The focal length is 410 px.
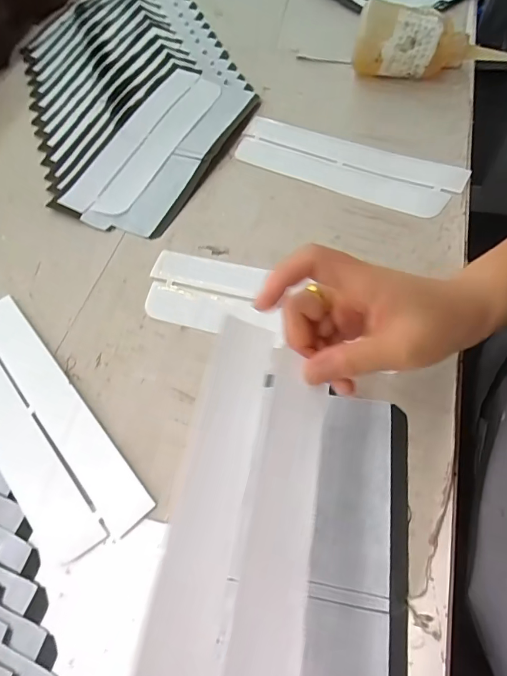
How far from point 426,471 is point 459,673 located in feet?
0.72

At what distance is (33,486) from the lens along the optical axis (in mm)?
279

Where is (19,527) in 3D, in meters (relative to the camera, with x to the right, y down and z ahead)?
(-0.154, 0.125, 0.270)

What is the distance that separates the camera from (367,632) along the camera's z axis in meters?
0.23

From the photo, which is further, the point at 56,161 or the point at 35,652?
the point at 56,161

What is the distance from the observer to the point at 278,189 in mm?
396

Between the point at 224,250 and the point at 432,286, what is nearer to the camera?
the point at 432,286

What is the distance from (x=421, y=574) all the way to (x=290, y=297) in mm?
176

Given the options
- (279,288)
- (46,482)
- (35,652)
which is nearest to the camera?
(279,288)

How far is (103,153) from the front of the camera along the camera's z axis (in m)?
0.43

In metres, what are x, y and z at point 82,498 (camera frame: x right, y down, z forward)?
(-0.114, 0.107, 0.273)

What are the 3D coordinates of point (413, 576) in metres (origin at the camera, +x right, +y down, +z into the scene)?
(0.092, 0.137, 0.236)

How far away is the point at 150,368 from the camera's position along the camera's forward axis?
0.32 m

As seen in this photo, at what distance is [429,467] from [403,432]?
26mm

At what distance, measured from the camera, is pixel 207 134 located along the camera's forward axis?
1.429 feet

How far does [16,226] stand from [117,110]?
0.577 ft

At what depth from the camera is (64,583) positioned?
25.5 centimetres

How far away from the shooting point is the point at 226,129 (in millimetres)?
438

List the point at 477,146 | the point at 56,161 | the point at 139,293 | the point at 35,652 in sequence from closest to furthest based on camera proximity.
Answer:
1. the point at 35,652
2. the point at 139,293
3. the point at 56,161
4. the point at 477,146

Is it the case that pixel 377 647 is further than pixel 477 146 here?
No

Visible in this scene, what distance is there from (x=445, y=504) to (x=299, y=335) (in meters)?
0.14

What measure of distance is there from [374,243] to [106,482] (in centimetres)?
28.1

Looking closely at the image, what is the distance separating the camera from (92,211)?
0.40 metres
